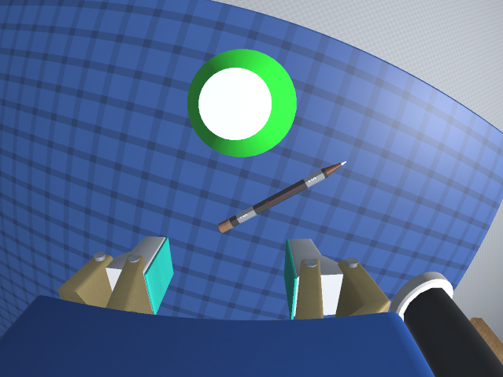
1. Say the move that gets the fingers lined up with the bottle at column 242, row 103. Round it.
1 cm right; 6 cm up
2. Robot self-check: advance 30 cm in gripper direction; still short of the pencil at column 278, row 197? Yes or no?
no
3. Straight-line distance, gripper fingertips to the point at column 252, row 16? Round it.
approx. 21 cm
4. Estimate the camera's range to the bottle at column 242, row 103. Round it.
approx. 11 cm
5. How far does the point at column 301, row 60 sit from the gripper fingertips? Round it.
approx. 19 cm
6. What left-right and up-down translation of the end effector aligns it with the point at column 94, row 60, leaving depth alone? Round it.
15 cm left; 12 cm up
